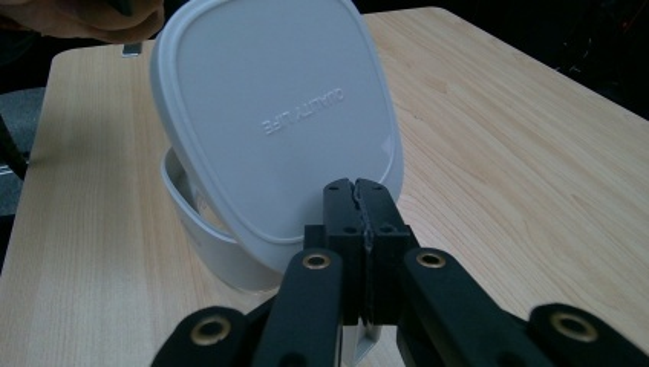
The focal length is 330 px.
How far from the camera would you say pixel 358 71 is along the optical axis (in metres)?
0.12

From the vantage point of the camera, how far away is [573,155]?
32.1 centimetres

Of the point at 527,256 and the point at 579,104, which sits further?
the point at 579,104

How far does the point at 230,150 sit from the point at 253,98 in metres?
0.02

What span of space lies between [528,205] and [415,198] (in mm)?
94

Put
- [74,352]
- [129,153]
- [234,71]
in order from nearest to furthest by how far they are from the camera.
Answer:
[234,71]
[74,352]
[129,153]

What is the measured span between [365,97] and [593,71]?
6.359ft

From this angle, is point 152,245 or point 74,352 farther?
point 152,245

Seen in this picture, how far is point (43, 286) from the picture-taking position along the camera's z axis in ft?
0.68

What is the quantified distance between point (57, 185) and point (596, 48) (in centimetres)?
198.8

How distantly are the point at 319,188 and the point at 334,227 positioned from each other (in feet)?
0.09

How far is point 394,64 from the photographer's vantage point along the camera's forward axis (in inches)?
17.02

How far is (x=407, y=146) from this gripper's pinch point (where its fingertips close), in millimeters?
222

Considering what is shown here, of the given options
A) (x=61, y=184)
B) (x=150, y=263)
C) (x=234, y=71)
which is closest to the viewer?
(x=234, y=71)

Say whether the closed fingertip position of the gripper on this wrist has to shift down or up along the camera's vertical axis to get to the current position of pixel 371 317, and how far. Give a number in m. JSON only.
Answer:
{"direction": "down", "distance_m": 0.025}

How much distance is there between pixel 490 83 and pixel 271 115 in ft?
1.29

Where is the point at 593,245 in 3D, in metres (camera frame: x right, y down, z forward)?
(0.202, 0.047, 0.248)

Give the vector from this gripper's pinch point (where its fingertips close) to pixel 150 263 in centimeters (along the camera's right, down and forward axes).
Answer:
(-12.5, 4.8, 10.9)

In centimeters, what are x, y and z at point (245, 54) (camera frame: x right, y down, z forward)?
(-2.6, -4.3, 11.1)

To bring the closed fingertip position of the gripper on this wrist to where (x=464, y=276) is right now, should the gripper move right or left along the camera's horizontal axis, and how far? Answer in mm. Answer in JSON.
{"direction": "right", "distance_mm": 18}

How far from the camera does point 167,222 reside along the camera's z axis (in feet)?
0.81

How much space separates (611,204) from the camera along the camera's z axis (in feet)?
0.91

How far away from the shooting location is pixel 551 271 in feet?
0.76

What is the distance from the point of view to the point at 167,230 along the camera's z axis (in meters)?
0.24

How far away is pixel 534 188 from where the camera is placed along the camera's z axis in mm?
287

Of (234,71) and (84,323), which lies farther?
(84,323)

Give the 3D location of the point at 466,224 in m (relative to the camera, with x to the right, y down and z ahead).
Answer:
(0.110, 0.032, 0.257)
